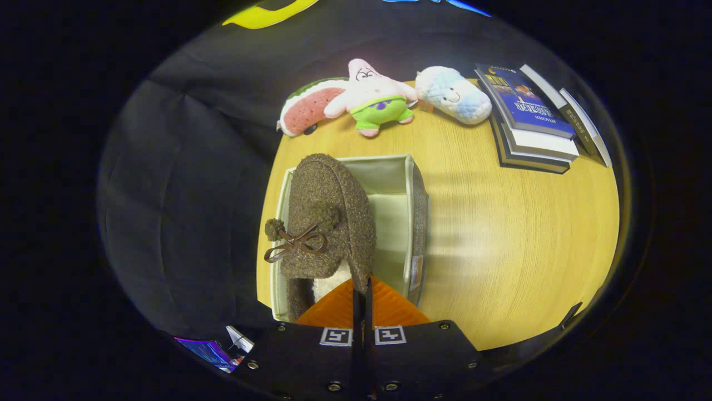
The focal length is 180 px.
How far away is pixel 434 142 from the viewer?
345 millimetres

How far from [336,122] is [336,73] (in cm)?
25.2

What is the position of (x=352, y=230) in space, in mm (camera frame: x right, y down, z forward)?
(-8, 20, 138)

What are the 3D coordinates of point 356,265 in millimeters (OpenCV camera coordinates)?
(-4, 49, 128)

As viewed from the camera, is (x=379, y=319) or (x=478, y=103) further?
(x=478, y=103)

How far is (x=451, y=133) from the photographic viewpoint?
0.330 m

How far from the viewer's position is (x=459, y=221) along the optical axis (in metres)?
0.293

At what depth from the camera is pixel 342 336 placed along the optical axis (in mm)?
63

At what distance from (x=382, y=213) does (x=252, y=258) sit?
29.34 inches

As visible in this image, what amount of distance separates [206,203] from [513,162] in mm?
990

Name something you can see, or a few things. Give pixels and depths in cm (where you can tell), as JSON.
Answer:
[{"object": "round wooden table", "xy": [500, 239], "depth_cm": 25.0}, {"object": "storage box", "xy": [397, 189]}, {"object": "watermelon slice", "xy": [306, 108], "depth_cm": 41.6}, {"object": "shoe", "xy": [325, 220], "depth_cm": 14.0}]

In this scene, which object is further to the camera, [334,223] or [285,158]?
[285,158]

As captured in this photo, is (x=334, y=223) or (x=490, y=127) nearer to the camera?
(x=334, y=223)

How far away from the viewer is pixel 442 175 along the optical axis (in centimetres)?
32.5

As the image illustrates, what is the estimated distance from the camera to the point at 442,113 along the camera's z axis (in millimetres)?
345

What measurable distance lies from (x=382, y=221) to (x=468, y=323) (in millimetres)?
299

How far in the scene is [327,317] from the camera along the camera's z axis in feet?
0.279

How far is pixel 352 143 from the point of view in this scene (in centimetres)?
43.8
